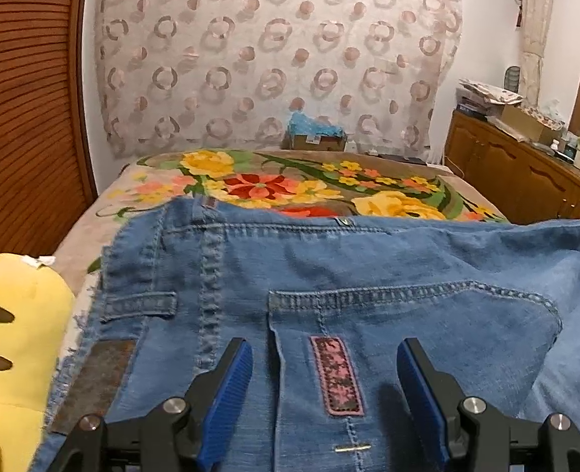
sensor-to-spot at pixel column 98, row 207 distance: 77.8 cm
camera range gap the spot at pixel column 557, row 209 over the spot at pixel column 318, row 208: 18.6 cm
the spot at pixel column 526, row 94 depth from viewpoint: 141.9 cm
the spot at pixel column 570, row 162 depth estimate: 117.0 cm
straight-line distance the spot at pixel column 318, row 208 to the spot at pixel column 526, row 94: 174.6 cm
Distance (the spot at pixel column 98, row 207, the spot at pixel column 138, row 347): 80.5 cm
